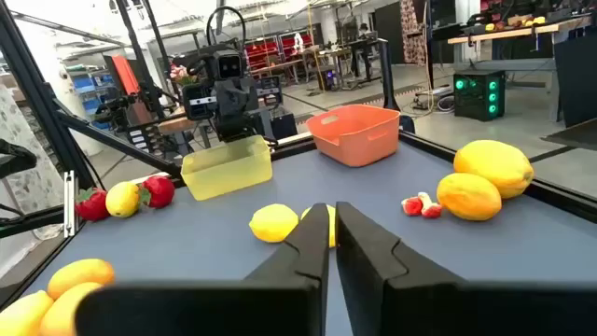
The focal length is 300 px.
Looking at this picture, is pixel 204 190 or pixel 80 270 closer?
pixel 80 270

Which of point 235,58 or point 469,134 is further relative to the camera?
point 469,134

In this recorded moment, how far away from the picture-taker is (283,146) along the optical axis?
2.622 feet

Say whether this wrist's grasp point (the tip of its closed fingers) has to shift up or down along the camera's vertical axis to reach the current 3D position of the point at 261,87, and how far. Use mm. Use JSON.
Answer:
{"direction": "up", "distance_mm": 176}

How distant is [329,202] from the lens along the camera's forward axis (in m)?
0.485

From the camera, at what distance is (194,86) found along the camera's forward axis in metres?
0.532

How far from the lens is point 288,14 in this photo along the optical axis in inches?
191.68

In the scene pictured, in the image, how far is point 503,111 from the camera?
3.541 m

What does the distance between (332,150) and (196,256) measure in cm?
34.6

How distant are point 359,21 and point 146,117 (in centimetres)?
388.2

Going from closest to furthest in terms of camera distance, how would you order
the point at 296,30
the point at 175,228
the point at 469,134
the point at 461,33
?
the point at 175,228 < the point at 469,134 < the point at 461,33 < the point at 296,30

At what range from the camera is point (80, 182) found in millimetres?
657

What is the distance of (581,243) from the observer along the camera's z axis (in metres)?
0.305

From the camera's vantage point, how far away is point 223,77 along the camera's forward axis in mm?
542

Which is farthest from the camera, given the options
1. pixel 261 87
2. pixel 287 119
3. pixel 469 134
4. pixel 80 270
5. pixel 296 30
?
pixel 296 30

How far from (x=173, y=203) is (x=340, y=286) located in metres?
0.432

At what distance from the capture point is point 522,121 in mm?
3284

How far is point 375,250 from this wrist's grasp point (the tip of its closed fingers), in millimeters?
40

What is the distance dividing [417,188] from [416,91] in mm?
5039

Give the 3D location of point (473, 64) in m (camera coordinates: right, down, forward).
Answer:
(2.283, -1.336, 3.914)

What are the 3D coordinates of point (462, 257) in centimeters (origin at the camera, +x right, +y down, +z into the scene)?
(17.4, 9.5, 31.9)

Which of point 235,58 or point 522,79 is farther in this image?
point 522,79

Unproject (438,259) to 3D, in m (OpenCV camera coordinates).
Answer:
(0.151, 0.098, 0.324)

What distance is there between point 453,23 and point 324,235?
190.30 inches

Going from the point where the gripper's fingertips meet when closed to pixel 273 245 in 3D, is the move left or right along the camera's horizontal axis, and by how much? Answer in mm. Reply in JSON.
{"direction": "left", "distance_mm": 43}

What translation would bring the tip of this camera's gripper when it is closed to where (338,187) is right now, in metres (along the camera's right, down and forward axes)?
(0.060, 0.015, 0.421)

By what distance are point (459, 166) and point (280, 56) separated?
4.995 meters
